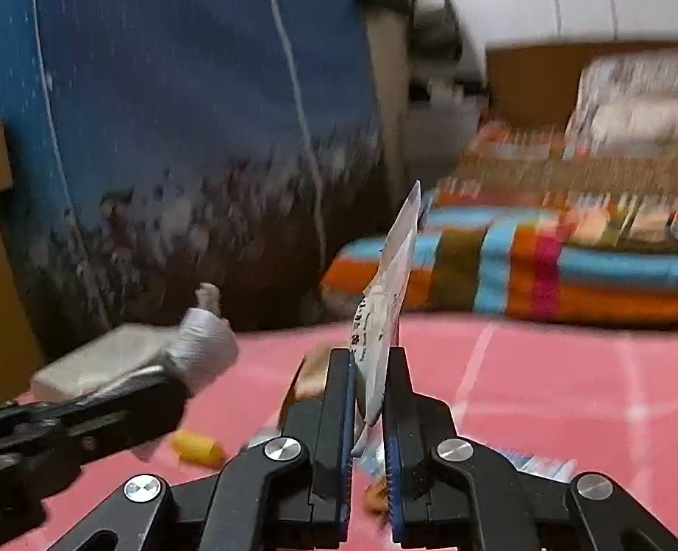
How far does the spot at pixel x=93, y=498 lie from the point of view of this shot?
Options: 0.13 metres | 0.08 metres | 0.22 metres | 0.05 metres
0.22 metres
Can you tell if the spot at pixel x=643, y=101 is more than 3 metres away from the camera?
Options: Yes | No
No
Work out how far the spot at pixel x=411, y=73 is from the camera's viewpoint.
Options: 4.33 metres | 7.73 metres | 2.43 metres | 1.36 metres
2.43 metres
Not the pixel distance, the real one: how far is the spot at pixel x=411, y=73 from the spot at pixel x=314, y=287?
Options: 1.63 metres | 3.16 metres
1.63 metres
